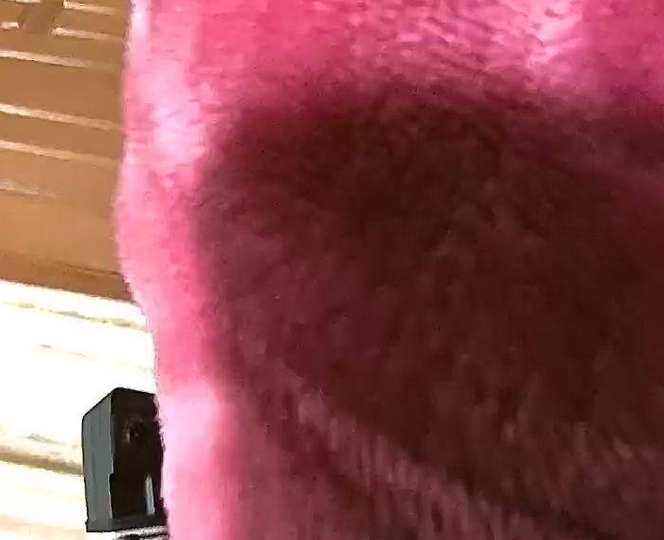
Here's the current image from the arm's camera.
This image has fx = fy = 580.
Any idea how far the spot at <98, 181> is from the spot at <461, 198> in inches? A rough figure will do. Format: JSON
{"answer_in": 51}
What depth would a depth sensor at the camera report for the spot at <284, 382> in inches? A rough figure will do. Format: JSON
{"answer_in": 2}
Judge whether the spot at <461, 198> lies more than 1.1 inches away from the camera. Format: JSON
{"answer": true}
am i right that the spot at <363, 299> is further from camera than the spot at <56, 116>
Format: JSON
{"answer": false}
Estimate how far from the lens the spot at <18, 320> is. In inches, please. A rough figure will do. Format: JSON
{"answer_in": 42}
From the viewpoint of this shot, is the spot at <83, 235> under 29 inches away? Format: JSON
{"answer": false}
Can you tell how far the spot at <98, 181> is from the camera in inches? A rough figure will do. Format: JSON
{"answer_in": 48}
